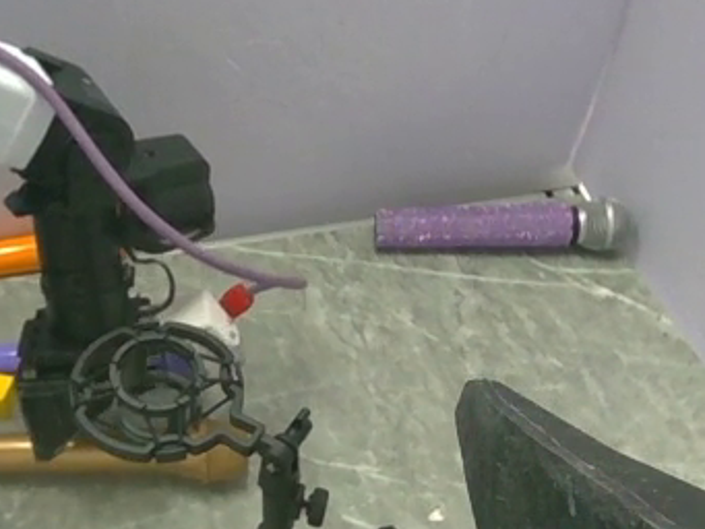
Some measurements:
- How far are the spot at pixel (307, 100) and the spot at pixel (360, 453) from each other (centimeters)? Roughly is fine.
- ~33 centimetres
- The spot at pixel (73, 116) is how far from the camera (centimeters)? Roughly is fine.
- It's 50 centimetres away.
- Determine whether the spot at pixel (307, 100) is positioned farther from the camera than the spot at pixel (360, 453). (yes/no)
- yes
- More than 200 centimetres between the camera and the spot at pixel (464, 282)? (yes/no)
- no
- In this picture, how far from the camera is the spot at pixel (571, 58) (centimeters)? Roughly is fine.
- Estimated at 90 centimetres.
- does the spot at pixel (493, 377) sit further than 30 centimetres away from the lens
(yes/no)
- yes
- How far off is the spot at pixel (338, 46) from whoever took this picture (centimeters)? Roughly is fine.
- 81 centimetres, roughly.
